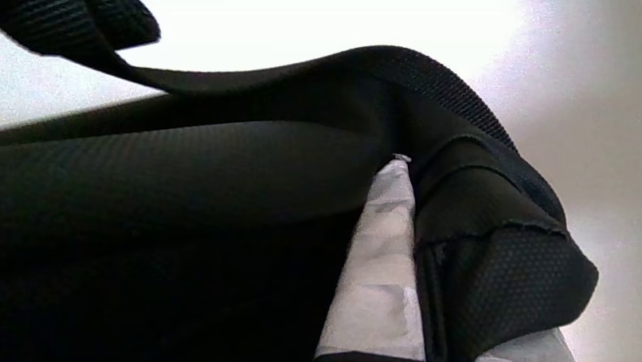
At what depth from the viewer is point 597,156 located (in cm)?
39.3

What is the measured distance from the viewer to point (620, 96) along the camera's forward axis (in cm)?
37.8

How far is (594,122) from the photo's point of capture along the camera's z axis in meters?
0.389

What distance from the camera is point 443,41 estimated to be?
39.6 cm

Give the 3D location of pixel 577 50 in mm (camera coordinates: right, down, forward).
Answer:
(197, -100, 380)

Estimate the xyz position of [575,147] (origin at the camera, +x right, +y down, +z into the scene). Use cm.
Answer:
(20.6, -2.7, 39.7)

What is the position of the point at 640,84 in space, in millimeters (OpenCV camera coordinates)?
(244, -74, 373)

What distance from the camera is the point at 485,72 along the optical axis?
397 millimetres

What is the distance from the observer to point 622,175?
0.387m

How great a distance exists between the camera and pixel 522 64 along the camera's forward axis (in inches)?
15.36

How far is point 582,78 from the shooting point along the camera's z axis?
0.385 m

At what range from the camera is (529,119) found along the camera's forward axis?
15.82 inches
